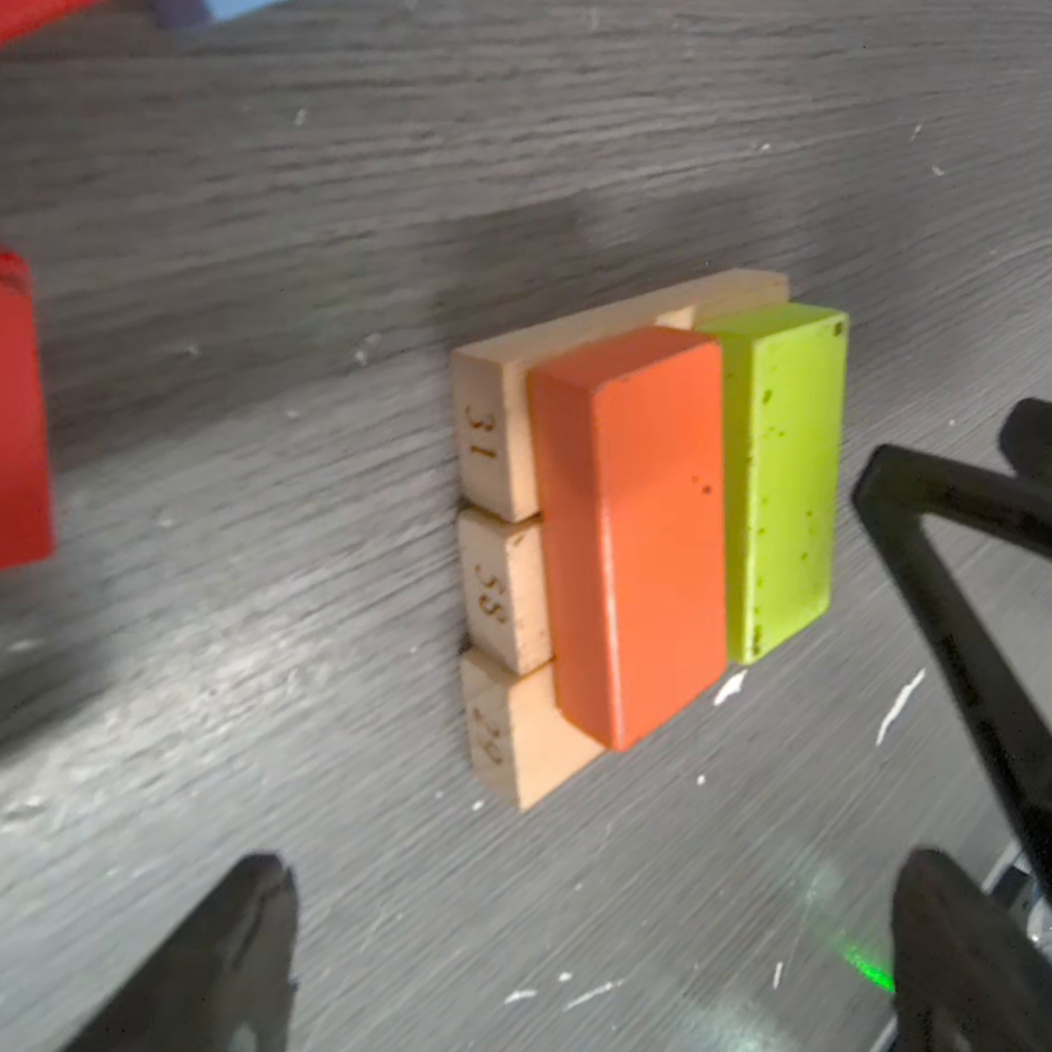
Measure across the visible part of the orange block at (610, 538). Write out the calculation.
Actual size ≈ 3.1 cm
Edges: (543, 540), (724, 536)
Size in pixels = √((724 − 543)² + (540 − 536)²) = 181 px
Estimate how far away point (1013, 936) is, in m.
0.08
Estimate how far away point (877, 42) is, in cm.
20.6
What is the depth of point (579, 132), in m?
0.15
